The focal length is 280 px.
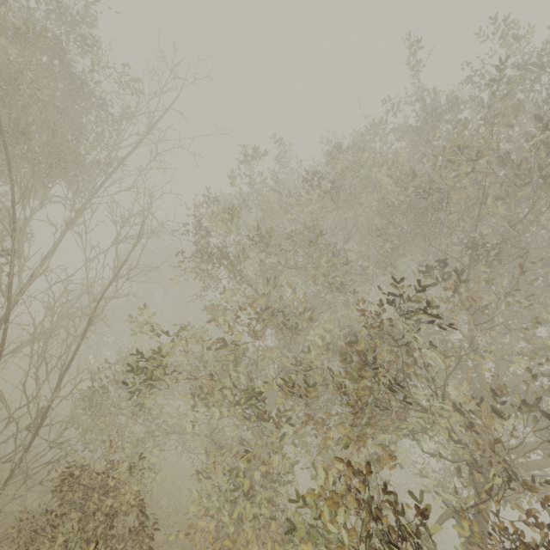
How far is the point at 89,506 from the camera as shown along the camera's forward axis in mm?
5285

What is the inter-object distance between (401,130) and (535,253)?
16.0ft

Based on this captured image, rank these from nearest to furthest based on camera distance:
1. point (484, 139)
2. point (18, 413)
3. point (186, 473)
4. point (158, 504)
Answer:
point (484, 139), point (158, 504), point (18, 413), point (186, 473)

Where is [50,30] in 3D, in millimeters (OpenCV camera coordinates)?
(-5781, -6289, 7074)

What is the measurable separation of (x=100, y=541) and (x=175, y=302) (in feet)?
61.8

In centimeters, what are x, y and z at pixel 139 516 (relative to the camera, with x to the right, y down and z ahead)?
(-277, 496, 563)

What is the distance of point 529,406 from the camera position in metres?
4.05

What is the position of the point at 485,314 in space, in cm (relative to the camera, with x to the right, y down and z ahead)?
(354, 67, 462)

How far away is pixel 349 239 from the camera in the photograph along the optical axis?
8.93 m

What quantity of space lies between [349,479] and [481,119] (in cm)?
653

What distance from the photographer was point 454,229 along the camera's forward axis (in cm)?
651

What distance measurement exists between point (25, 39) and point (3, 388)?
58.2ft

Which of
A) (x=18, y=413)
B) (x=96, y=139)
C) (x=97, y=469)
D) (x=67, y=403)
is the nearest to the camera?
(x=97, y=469)

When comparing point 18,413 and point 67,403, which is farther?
point 67,403

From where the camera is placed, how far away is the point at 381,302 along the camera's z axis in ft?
13.2

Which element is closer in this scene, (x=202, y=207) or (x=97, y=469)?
(x=97, y=469)

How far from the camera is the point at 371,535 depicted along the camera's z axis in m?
2.41

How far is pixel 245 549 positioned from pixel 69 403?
18188 millimetres

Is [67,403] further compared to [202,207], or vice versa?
[67,403]

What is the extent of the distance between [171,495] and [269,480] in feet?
25.6

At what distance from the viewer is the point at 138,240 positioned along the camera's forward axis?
711 cm

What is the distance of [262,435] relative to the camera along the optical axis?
529 cm

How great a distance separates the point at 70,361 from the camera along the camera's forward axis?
6.23 m
